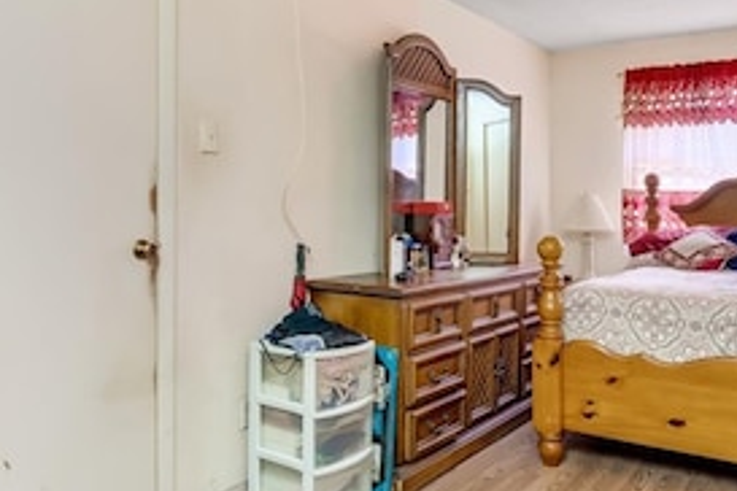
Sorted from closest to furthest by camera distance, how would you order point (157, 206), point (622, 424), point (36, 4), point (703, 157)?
point (36, 4)
point (157, 206)
point (622, 424)
point (703, 157)

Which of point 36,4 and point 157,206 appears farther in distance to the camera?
point 157,206

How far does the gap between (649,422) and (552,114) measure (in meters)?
2.81

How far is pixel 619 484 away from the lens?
9.22ft

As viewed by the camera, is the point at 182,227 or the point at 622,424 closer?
the point at 182,227

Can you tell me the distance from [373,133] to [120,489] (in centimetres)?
187

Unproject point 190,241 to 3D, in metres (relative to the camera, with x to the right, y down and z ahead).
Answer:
(-0.62, -0.02, 2.40)

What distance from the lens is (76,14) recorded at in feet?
6.63

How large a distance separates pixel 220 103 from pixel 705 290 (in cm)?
210

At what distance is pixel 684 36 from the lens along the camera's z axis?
4539mm

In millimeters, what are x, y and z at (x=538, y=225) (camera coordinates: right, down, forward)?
(1222, -155, 4966)

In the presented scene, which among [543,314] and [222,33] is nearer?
[222,33]

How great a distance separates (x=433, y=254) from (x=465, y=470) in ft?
3.38

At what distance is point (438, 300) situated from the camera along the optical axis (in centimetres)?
291

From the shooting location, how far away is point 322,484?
2460 mm

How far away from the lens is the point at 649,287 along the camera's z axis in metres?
2.98

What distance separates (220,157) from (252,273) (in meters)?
0.47

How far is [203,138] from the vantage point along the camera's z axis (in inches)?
95.2

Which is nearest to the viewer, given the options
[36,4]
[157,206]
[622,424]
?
[36,4]

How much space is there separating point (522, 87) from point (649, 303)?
2.24 m

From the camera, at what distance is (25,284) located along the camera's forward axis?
194 centimetres

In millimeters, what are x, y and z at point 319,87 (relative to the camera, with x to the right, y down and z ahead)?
(-210, -688, 2960)

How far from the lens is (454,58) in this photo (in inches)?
153
